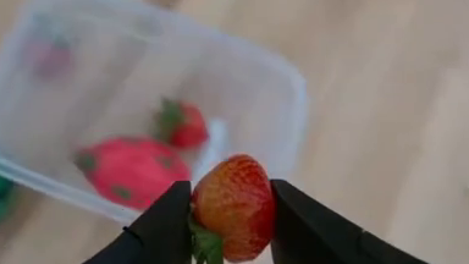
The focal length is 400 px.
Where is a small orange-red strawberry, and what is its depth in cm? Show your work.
Pixel: (233, 202)
Edges: (211, 171), (267, 244)
Size in the image = √((267 − 211)² + (244 − 171)²) = 92 px
Physical size ≈ 2.1 cm
Depth = focal length × physical size ÷ size in the image = 400 × 2.1 ÷ 92 = 9.1 cm
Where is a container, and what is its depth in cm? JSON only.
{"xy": [100, 54], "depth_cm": 31.6}
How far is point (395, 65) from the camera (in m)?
0.352
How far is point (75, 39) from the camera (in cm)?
31.7
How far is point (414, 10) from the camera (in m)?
0.374
